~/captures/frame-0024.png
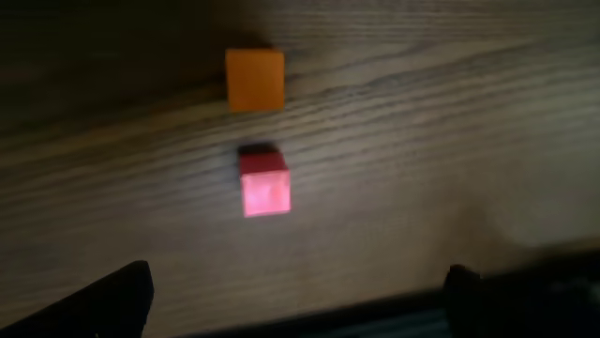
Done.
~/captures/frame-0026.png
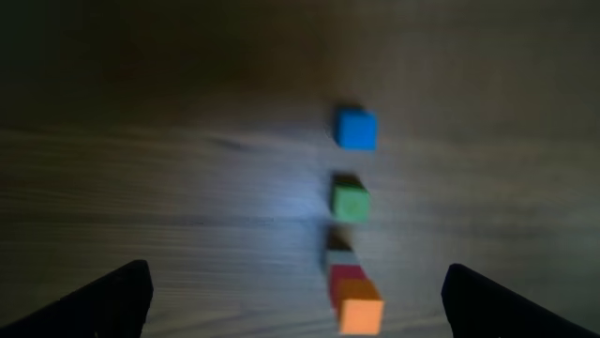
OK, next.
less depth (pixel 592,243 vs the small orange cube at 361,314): small orange cube at 361,314
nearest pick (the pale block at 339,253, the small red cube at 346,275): small red cube
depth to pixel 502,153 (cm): 26.4
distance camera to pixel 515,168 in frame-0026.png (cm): 26.7
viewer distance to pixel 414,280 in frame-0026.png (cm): 28.1
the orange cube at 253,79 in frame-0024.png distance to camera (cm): 13.6
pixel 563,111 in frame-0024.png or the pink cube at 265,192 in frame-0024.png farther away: pixel 563,111 in frame-0024.png
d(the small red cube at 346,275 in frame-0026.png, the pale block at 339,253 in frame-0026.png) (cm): 3.9
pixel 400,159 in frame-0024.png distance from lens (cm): 20.2
